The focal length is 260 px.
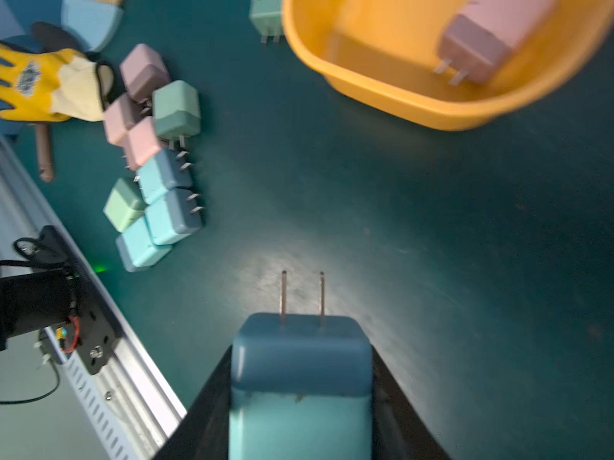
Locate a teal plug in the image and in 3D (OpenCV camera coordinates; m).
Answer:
[301,379], at (-0.002, 0.038, 0.072)

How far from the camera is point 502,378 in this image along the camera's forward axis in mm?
184

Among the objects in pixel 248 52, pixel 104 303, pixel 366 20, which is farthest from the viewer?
pixel 104 303

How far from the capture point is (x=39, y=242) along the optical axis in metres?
0.32

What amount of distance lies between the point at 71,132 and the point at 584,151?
54.2cm

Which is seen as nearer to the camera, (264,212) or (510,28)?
(510,28)

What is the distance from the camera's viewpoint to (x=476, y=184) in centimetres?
18.9

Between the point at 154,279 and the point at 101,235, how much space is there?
0.345 ft

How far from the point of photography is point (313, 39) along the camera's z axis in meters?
0.19

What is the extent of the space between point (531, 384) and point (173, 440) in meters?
0.22

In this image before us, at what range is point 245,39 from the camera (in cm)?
24.8

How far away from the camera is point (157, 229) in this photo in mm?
252

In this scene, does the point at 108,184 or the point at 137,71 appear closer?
the point at 137,71

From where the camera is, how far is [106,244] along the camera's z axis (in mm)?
311

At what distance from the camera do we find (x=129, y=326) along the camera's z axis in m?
0.30

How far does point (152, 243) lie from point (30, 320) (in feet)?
0.58

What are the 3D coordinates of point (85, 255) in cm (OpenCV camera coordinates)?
(-29.6, 3.2, 32.5)

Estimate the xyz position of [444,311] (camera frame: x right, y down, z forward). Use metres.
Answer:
(0.098, 0.054, 0.195)
